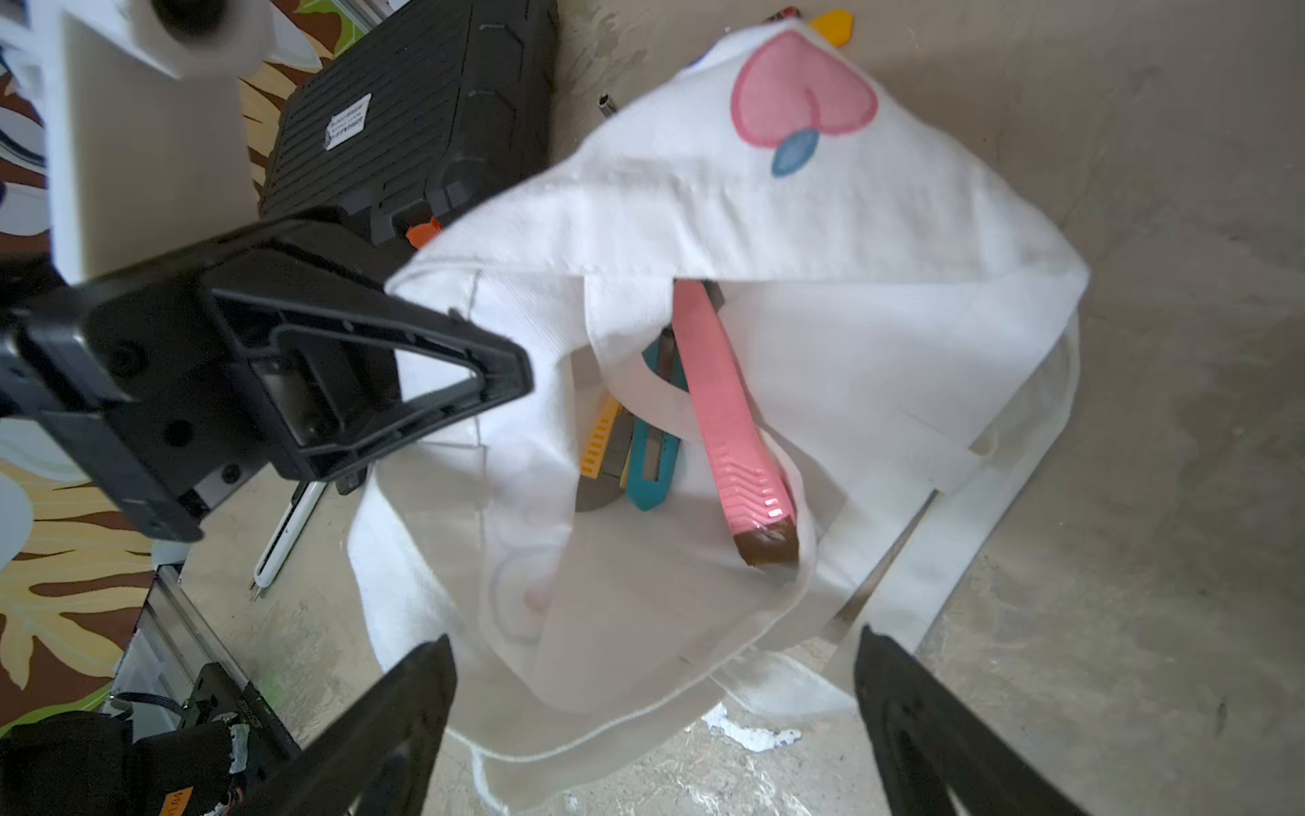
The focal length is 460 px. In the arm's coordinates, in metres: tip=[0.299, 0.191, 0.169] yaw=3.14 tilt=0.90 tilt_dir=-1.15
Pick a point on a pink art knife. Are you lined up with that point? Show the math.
Pink art knife: pixel (719, 411)
Going straight down, the gripper lands at: (798, 616)
Gap right in the picture: about -0.026 m
Gap up in the picture: about 0.094 m
Picture right, in the arm's axes = (cos(yaw), sin(yaw)) = (cos(3.14), sin(3.14)) = (-1.000, 0.002)
Picture up, in the arm's axes = (-sin(yaw), cos(yaw)) = (-0.002, -1.000)
Move = gap right * picture right + gap up * picture up = -0.026 * (-1.000, 0.002) + 0.094 * (-0.002, -1.000) = (0.026, -0.094) m
Target = tip + move = (0.299, 0.191) + (0.026, -0.094) = (0.325, 0.097) m
Distance to move = sqrt(0.026^2 + (-0.094)^2) = 0.098 m
Lined up (within 0.02 m)? 0.098 >= 0.02, so no
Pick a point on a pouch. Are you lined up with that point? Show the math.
Pouch: pixel (811, 212)
Going straight down, the gripper lands at: (798, 616)
Gap right in the picture: about 0.041 m
Gap up in the picture: about 0.092 m
Picture right, in the arm's axes = (cos(yaw), sin(yaw)) = (cos(3.14), sin(3.14)) = (-1.000, 0.002)
Picture up, in the arm's axes = (-sin(yaw), cos(yaw)) = (-0.002, -1.000)
Move = gap right * picture right + gap up * picture up = 0.041 * (-1.000, 0.002) + 0.092 * (-0.002, -1.000) = (-0.041, -0.092) m
Target = tip + move = (0.299, 0.191) + (-0.041, -0.092) = (0.258, 0.099) m
Distance to move = sqrt((-0.041)^2 + (-0.092)^2) = 0.101 m
Lined up (within 0.02 m)? 0.101 >= 0.02, so no
